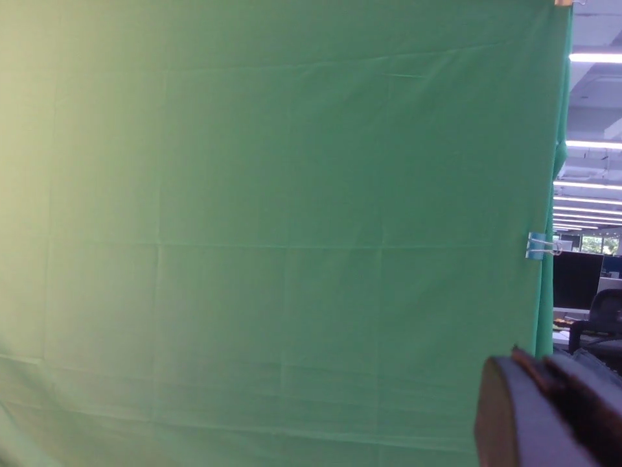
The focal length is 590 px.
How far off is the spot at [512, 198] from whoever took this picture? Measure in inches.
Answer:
~27.8 inches
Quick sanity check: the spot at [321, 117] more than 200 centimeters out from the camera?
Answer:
No
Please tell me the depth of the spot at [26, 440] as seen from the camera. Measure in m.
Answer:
~0.907 meters
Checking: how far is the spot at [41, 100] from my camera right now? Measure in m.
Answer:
~0.937 meters
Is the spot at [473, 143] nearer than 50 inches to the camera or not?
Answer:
Yes
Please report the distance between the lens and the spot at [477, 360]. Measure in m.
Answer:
~0.705 meters
